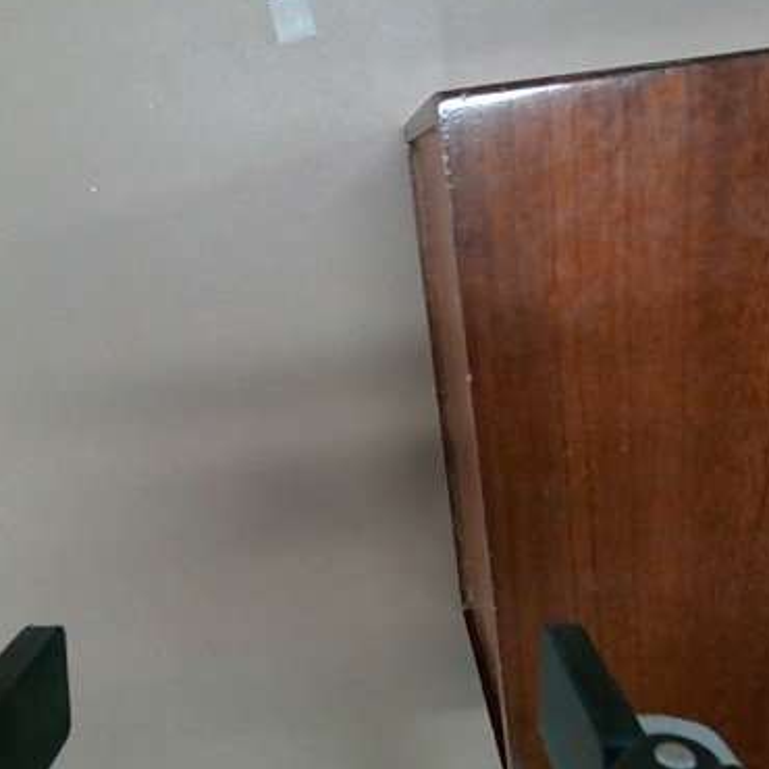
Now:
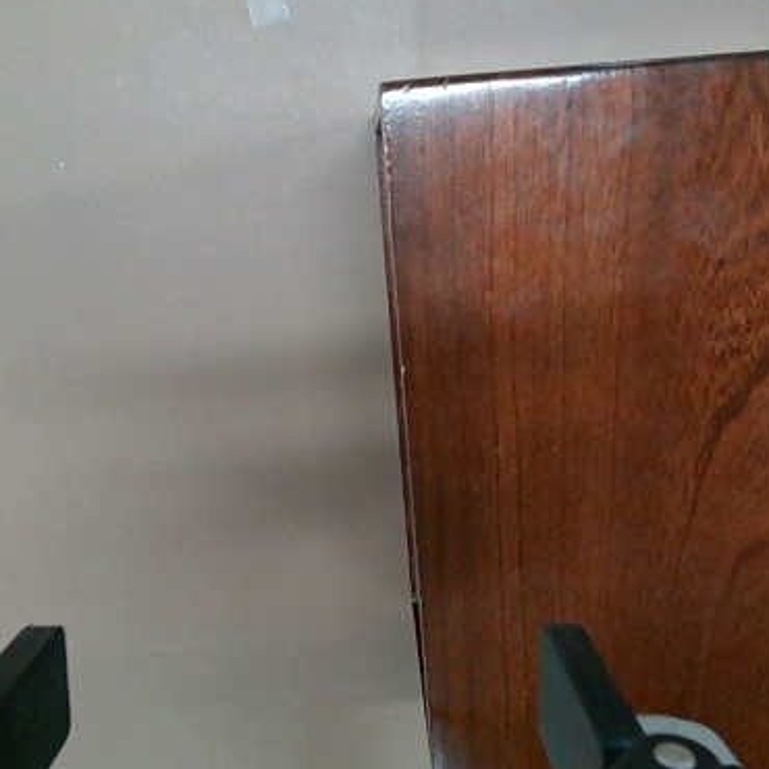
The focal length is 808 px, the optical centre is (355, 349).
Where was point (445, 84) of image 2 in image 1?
[502, 90]
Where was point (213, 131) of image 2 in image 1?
[244, 149]
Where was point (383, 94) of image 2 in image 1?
[440, 103]
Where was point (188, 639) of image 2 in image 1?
[238, 658]
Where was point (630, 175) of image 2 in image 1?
[689, 172]
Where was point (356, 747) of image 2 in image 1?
[411, 759]
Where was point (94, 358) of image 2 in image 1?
[134, 381]
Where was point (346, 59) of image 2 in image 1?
[374, 70]
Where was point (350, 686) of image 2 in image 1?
[402, 698]
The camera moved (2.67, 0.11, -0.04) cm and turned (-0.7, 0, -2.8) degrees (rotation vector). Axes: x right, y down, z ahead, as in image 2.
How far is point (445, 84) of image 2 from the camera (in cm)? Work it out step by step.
Match in image 1: (502, 90)
Lens distortion: small
Corrected for the turn = (502, 90) rotated by (0.7, 0, 2.8) degrees = (515, 87)
Disparity in x = 515 − 445 = 70 px
Pixels from centre = 515 − 355 = 160 px
Depth = (focal length × move right − pixels from centre × move ahead) ÷ disparity = (808 × 2.67 − 160 × (-0.04)) ÷ 70 = (2157.36 − (-6.4)) ÷ 70 = 2163.76 ÷ 70 = 30.9 cm
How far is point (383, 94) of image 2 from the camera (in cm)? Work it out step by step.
Match in image 1: (440, 103)
Lens distortion: small
Corrected for the turn = (440, 103) rotated by (0.7, 0, 2.8) degrees = (453, 97)
Disparity in x = 453 − 383 = 70 px
Pixels from centre = 453 − 355 = 98 px
Depth = (focal length × move right − pixels from centre × move ahead) ÷ disparity = (808 × 2.67 − 98 × (-0.04)) ÷ 70 = (2157.36 − (-3.92)) ÷ 70 = 2161.28 ÷ 70 = 30.9 cm
